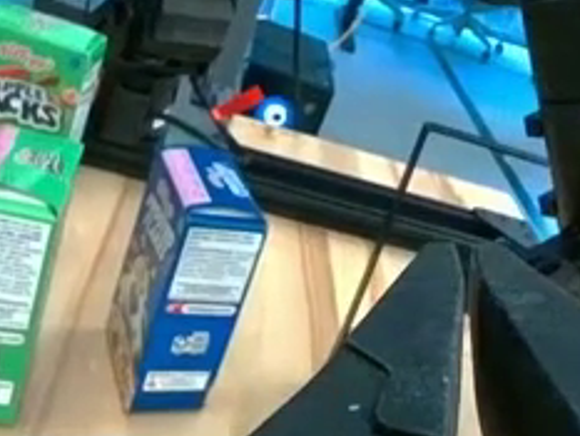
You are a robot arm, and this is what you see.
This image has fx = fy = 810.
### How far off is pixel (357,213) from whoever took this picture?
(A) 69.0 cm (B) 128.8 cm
A

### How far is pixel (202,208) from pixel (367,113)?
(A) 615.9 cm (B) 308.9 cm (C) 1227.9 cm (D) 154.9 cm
B

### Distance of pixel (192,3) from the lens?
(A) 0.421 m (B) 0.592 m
B

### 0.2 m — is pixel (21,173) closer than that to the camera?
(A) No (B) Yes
A

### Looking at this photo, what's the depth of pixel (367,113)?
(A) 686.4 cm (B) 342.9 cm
B

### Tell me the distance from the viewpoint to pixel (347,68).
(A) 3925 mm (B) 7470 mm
A

